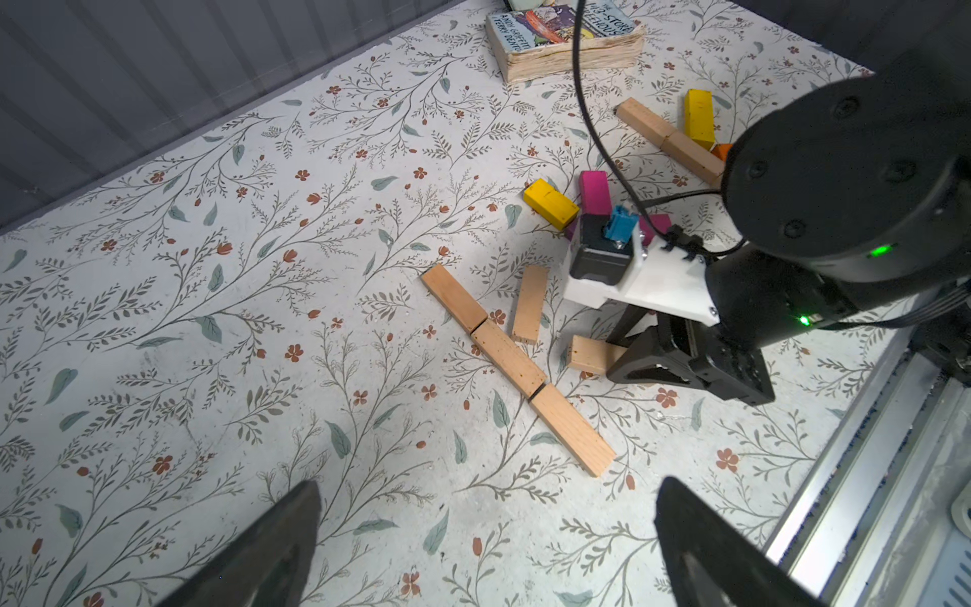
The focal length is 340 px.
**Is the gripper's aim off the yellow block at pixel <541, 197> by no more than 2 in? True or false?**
false

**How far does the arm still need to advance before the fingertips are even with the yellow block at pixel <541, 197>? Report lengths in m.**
0.325

